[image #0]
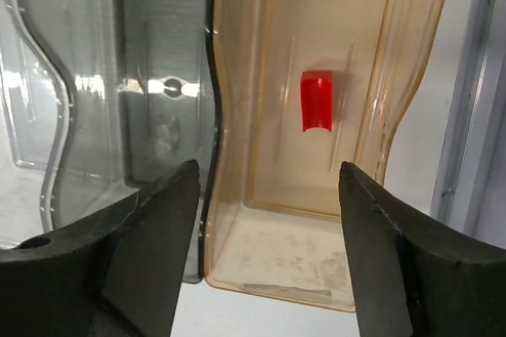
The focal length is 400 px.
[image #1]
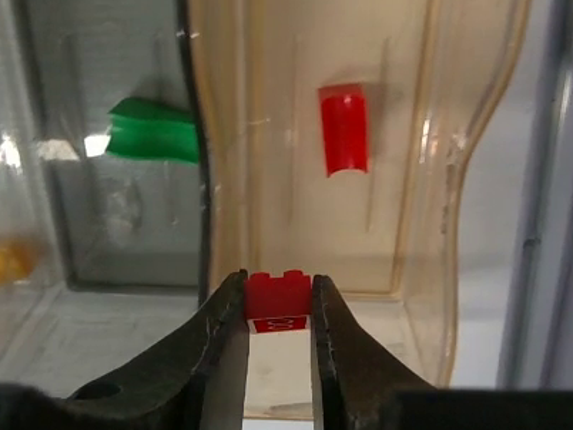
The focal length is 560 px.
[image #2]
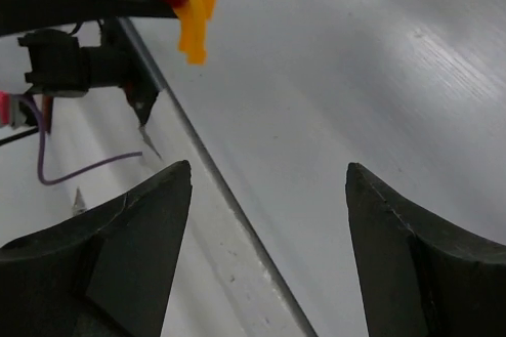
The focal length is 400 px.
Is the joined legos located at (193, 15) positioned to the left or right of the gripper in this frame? left
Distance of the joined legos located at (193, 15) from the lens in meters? 0.201 m
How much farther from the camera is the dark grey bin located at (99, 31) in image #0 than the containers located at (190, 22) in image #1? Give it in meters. 0.092 m
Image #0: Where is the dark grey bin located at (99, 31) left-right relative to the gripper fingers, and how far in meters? left by 0.098 m
